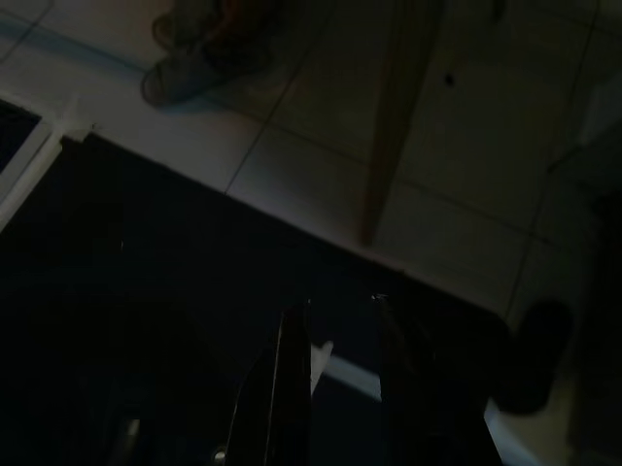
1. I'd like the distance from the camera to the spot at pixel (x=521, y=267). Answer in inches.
20.6
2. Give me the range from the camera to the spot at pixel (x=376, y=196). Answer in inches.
14.5
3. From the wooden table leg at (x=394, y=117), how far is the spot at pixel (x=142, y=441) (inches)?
14.1
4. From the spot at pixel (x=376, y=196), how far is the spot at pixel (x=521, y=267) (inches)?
11.1
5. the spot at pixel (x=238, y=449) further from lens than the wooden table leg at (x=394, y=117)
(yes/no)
no
